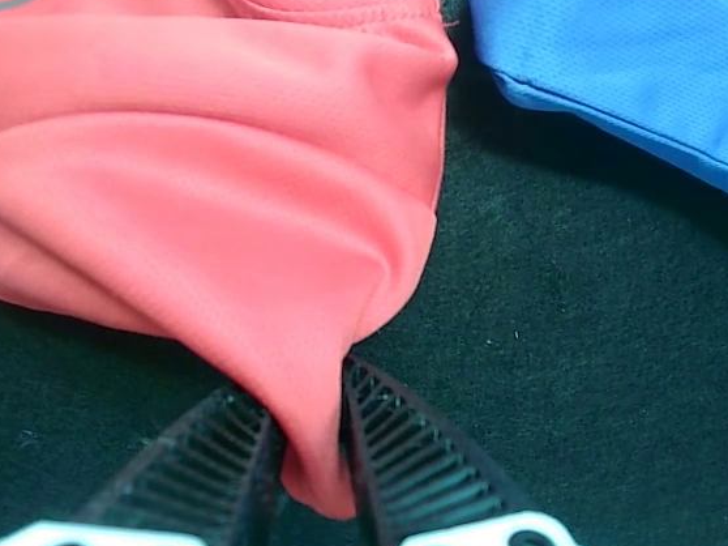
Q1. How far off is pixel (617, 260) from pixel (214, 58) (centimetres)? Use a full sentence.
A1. Pixel (214, 58) and pixel (617, 260) sit about 14.0 centimetres from each other.

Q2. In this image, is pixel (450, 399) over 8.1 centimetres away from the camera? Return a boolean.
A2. true

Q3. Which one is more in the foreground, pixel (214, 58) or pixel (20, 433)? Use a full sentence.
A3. Between pixel (20, 433) and pixel (214, 58), the nearer to the camera turns out to be pixel (214, 58).

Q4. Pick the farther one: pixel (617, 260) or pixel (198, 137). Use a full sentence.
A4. Of pixel (617, 260) and pixel (198, 137), the one farther from the camera is pixel (617, 260).

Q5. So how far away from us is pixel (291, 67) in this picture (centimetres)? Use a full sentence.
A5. The distance from the camera to pixel (291, 67) is 13.0 centimetres.

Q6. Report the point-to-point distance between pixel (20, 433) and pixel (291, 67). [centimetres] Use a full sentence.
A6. In the real scene, pixel (20, 433) and pixel (291, 67) are separated by 14.4 centimetres, point to point.

